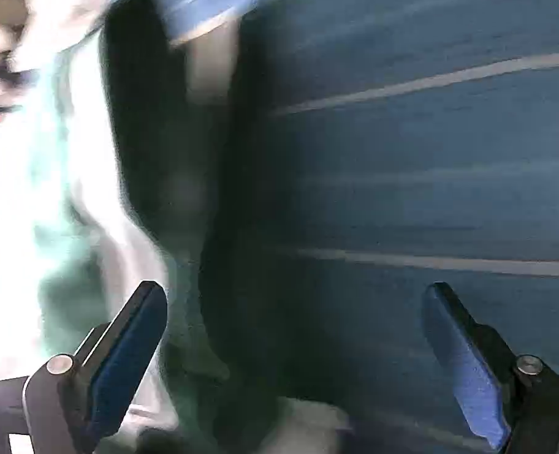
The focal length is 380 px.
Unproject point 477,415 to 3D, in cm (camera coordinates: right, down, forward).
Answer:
(4.6, 4.7, 7.3)

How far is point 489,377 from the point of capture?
0.070 meters

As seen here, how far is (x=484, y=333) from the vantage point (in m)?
0.083

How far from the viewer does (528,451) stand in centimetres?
4.8

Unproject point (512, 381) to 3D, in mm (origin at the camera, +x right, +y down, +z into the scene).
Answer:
(51, 36, 67)

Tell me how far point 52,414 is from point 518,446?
88mm

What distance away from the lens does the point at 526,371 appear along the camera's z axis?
68mm

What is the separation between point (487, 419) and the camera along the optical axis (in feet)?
0.221

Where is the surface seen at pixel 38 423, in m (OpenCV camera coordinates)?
(-0.047, 0.040, 0.056)

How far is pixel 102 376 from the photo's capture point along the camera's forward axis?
0.247 feet

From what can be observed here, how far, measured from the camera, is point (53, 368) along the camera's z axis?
72mm

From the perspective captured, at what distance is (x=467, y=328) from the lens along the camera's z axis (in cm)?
8.7

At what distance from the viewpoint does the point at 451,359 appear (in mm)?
91
